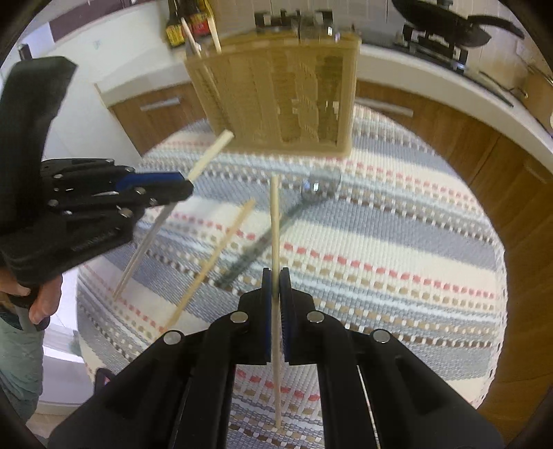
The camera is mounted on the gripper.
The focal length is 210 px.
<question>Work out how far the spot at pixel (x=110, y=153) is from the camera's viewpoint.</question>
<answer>18.9 inches.</answer>
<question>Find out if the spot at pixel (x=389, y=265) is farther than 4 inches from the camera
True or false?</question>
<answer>True.</answer>
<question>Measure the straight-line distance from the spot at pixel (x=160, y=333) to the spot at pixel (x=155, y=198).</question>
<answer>5.4 inches.</answer>
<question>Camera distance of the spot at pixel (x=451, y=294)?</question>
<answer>5.8 inches.</answer>
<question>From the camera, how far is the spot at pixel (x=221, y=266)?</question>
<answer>7.8 inches.</answer>
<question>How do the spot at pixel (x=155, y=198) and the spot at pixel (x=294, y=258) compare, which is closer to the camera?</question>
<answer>The spot at pixel (x=155, y=198).</answer>
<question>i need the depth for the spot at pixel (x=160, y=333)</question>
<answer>6.6 inches.</answer>
